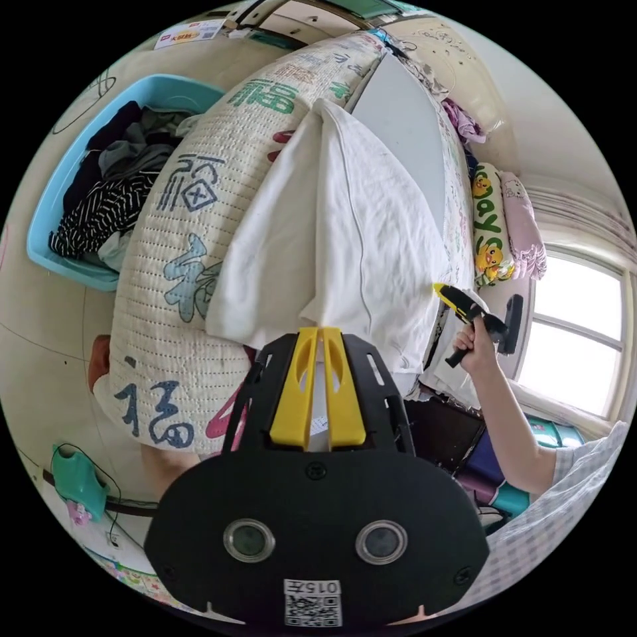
- Would you say the spot at pixel (x=438, y=188) is behind the spot at pixel (x=367, y=251), depth-wise, from the camera's view?
A) Yes
B) No
- A) Yes
- Find the distance between the spot at pixel (x=190, y=188) and the camera.
A) 25 centimetres
B) 14 centimetres
C) 45 centimetres
- B) 14 centimetres
- Measure how far the spot at pixel (x=342, y=306) and the spot at pixel (x=367, y=251) are from each other.
A) 3 centimetres
B) 1 centimetre
C) 10 centimetres
D) 5 centimetres
- C) 10 centimetres
